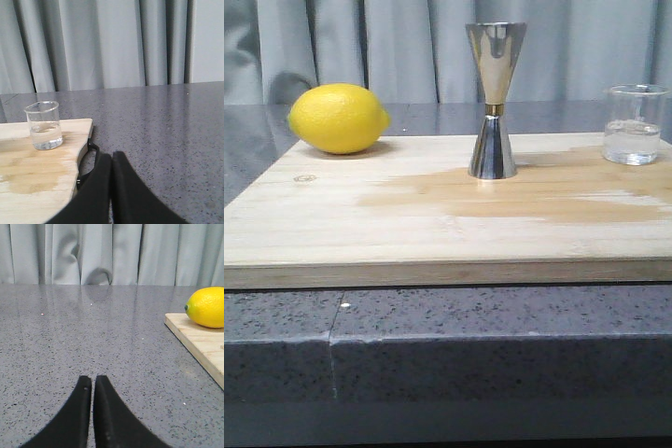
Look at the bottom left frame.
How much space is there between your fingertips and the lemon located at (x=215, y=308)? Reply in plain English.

About 29.3 cm.

